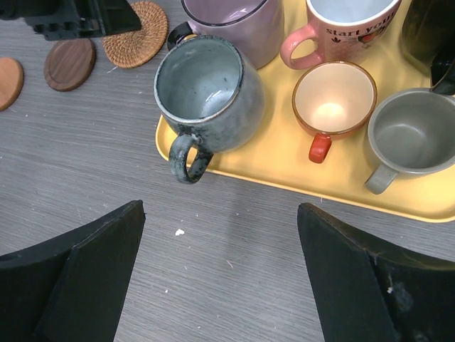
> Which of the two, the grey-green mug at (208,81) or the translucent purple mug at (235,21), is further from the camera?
The grey-green mug, by depth.
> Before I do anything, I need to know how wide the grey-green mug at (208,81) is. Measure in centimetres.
Around 9.0 centimetres, I'd say.
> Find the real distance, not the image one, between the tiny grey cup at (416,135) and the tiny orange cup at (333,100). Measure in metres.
Just about 0.078 metres.
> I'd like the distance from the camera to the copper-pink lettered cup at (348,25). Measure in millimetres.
Roughly 199 millimetres.
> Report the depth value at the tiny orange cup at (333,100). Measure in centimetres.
26.4 centimetres, roughly.
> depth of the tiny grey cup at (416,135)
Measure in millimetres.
About 242 millimetres.
